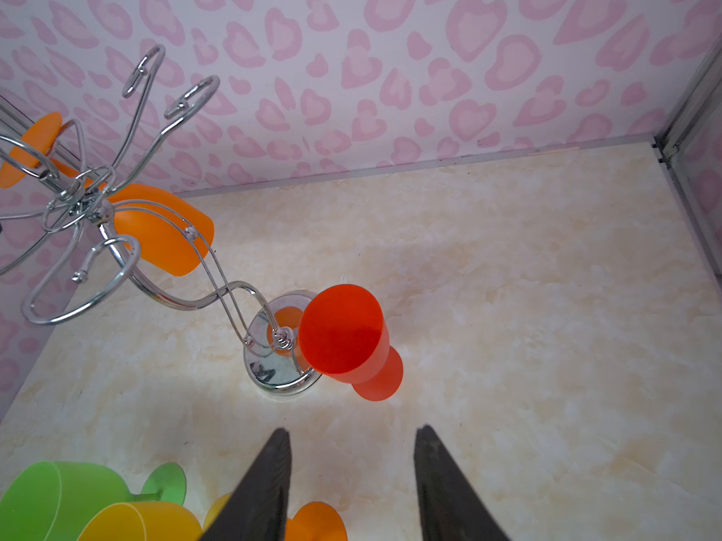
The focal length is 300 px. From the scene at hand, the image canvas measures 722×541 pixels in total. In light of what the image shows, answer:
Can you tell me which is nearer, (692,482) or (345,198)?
(692,482)

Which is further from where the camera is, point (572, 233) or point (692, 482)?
point (572, 233)

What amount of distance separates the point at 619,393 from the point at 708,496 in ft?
0.310

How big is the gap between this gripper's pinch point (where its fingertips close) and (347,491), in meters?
0.332

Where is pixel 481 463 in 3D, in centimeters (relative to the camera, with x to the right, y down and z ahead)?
(13.5, 20.2, 34.4)

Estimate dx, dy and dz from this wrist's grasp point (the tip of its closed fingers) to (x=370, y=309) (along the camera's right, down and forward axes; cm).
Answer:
(1.4, -1.4, 21.3)

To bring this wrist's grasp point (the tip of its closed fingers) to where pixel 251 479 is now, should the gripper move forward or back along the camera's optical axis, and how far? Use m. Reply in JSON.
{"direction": "back", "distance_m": 0.023}

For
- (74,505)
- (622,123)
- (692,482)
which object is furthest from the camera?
(622,123)

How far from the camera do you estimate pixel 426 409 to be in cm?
38.2

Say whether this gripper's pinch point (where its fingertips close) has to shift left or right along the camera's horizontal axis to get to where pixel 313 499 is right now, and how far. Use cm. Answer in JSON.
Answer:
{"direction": "left", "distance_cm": 5.3}

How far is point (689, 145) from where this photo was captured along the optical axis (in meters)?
0.479

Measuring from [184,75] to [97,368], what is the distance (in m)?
0.521

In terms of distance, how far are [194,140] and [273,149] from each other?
0.170 metres

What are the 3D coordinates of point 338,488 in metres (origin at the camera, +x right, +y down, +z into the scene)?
(-0.027, 0.247, 0.365)

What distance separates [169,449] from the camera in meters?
0.437

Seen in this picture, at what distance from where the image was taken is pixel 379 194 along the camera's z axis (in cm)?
56.7

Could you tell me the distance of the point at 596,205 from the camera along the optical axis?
453mm

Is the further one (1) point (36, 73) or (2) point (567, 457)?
(1) point (36, 73)

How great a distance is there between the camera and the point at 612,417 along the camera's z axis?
1.103 feet

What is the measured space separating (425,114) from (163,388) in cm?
61.6

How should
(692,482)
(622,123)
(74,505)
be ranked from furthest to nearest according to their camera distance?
(622,123) → (692,482) → (74,505)

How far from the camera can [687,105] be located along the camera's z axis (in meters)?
0.450

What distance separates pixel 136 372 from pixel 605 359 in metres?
0.702

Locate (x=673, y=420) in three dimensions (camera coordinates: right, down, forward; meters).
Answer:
(0.321, 0.145, 0.324)

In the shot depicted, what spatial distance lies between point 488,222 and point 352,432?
0.351m

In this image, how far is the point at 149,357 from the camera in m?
0.525

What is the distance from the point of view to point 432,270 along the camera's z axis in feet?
1.534
